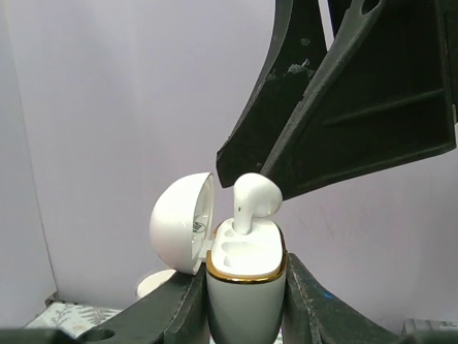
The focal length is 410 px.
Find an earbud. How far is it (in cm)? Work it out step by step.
Position in the image: (257, 195)
Opposite edges: (234, 203), (281, 203)
Span in the image = 281 - 234 = 47 px
True span ~ 1.6 cm
Depth = focal length * true span / span in the image = 410 * 1.6 / 47 = 14.0 cm
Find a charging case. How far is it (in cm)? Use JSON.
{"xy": [246, 263], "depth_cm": 11.2}
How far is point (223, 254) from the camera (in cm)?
11.6
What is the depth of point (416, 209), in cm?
69.3
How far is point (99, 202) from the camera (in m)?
0.809
